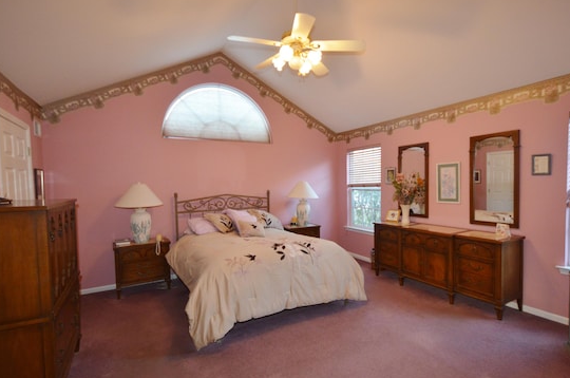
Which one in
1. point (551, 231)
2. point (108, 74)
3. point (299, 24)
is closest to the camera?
point (299, 24)

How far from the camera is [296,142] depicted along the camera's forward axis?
5.84 metres

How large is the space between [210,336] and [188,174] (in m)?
2.84

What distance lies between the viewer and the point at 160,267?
170 inches

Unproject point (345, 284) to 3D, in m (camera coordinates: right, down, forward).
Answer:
(0.68, 1.07, 3.46)

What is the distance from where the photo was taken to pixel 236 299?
2.87 metres

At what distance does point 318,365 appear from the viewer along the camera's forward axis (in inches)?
96.0

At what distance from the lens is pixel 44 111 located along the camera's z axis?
13.7 ft

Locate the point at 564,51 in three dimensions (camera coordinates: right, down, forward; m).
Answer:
(2.52, -1.24, 2.81)

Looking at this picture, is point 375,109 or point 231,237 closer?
point 231,237

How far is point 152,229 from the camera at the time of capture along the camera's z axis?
185 inches

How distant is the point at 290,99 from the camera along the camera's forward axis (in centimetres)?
577

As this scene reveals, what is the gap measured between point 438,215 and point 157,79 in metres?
4.47

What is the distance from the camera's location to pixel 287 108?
5785 mm

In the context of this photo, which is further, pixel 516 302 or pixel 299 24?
pixel 516 302

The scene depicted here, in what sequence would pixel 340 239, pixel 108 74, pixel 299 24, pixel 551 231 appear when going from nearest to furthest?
pixel 299 24 < pixel 551 231 < pixel 108 74 < pixel 340 239

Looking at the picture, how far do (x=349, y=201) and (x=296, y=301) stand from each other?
319 cm

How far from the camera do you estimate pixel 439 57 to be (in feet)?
11.4

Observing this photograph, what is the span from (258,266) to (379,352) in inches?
51.6

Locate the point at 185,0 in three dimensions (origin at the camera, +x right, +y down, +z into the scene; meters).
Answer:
(-0.94, -1.79, 3.16)

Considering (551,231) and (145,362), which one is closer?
(145,362)

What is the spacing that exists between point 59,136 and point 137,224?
148 centimetres

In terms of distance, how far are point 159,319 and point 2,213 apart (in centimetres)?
211
